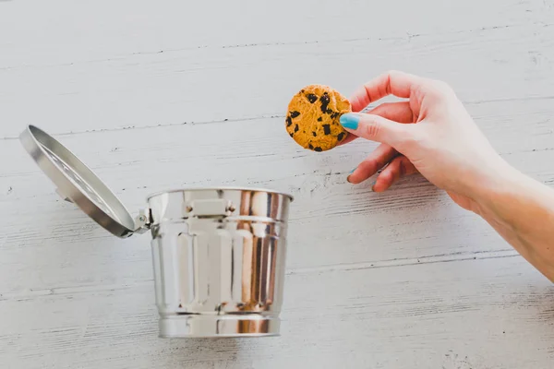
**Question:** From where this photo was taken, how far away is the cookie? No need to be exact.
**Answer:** Around 71 cm.

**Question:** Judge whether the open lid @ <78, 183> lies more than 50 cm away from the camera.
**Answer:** Yes.

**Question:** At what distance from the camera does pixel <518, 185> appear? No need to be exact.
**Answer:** Around 70 cm.

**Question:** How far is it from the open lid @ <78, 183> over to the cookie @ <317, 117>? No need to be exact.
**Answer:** It's about 21 cm.

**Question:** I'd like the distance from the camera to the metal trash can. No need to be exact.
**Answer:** Maybe 68 cm.

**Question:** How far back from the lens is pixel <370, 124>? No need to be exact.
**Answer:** 71 cm.

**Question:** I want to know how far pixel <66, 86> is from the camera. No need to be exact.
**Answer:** The camera is 78 cm from pixel <66, 86>.

